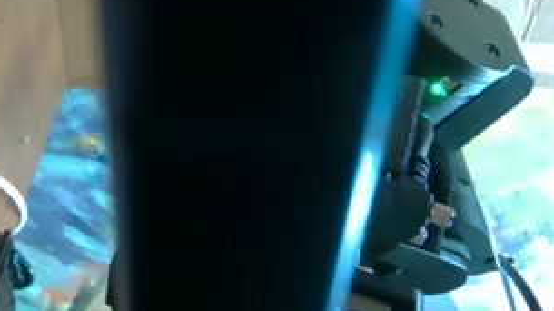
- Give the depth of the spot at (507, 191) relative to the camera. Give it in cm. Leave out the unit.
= 126.7
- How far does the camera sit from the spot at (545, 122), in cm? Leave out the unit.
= 116.5
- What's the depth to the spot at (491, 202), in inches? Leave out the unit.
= 50.5
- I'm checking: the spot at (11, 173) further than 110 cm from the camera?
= no
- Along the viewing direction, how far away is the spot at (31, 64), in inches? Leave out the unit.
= 28.9
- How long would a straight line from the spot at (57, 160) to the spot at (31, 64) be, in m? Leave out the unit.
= 0.329
